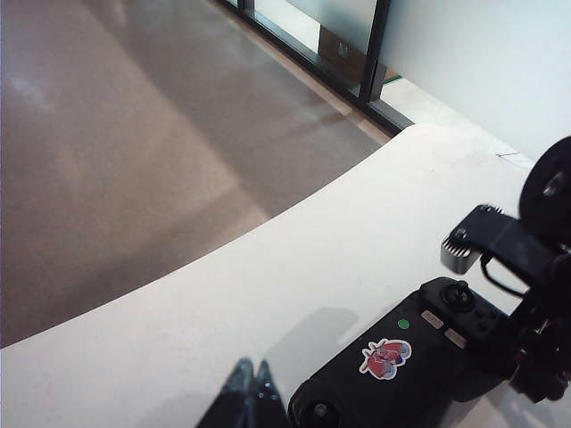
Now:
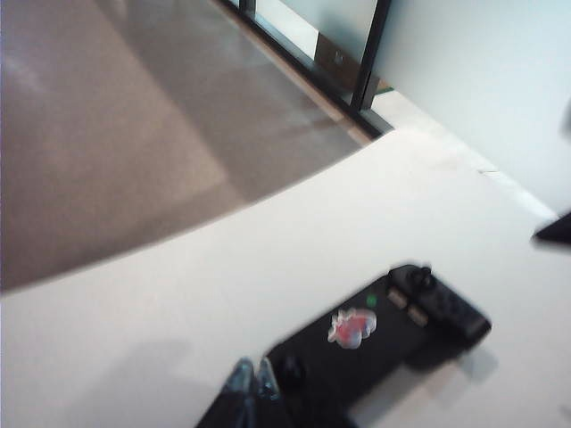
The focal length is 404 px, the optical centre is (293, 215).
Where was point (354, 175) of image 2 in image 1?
[372, 179]
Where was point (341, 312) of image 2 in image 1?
[371, 338]
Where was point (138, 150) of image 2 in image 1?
[148, 161]
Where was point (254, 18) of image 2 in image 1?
[254, 16]
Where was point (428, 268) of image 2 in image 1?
[465, 282]
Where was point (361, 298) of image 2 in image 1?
[392, 319]
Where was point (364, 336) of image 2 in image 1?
[399, 364]
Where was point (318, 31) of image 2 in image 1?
[320, 24]
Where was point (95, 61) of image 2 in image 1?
[99, 75]
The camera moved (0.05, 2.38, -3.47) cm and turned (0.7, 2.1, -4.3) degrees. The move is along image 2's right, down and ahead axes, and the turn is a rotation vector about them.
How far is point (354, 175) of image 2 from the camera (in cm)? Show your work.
Same point in image 1: (372, 179)
Lens distortion: small
With the camera's turn undone = (372, 179) rotated by (-0.7, -2.1, 4.3) degrees = (359, 190)
Shift in y = 190 - 175 = 15 px
Pixels from centre = 190 - 215 = -25 px
Depth = (focal length × move down - pixels from centre × move ahead) / shift = (404 × 2.38 - (-25) × (-3.47)) / 15 = (961.52 - 86.75) / 15 = 874.77 / 15 = 58.3 cm
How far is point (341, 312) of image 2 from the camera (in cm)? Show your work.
Same point in image 1: (371, 338)
Lens distortion: small
With the camera's turn undone = (371, 338) rotated by (-0.7, -2.1, 4.3) degrees = (346, 348)
Shift in y = 348 - 312 = 36 px
Pixels from centre = 348 - 215 = 133 px
Depth = (focal length × move down - pixels from centre × move ahead) / shift = (404 × 2.38 - 133 × (-3.47)) / 36 = (961.52 - (-461.51)) / 36 = 1423.03 / 36 = 39.5 cm
